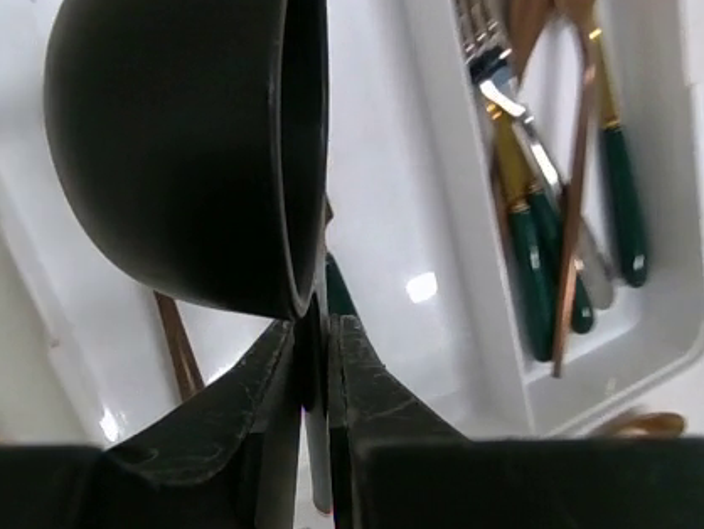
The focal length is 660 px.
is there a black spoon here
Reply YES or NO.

YES.

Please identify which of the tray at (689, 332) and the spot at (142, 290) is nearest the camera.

The spot at (142, 290).

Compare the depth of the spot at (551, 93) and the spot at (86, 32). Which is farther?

The spot at (551, 93).

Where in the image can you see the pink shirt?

I can't answer that: there isn't a pink shirt in the photo.

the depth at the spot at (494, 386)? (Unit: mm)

313 mm.

